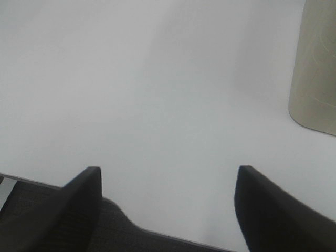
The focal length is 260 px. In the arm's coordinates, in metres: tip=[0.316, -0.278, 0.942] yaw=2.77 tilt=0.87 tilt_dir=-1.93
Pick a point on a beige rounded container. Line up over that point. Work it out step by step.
Beige rounded container: pixel (317, 68)
Where the gripper would land: (165, 231)
Gap right in the picture: about 0.167 m
Gap up in the picture: about 0.155 m
Picture right, in the arm's axes = (cos(yaw), sin(yaw)) = (cos(2.77), sin(2.77)) = (-0.932, 0.363)
Picture up, in the arm's axes = (-sin(yaw), cos(yaw)) = (-0.363, -0.932)
Move = gap right * picture right + gap up * picture up = 0.167 * (-0.932, 0.363) + 0.155 * (-0.363, -0.932) = (-0.212, -0.084) m
Goal = tip + move = (0.316, -0.278) + (-0.212, -0.084) = (0.104, -0.362) m
Length of the move = sqrt((-0.212)^2 + (-0.084)^2) = 0.228 m
Lined up already (within 0.02 m)? 0.228 >= 0.02, so no
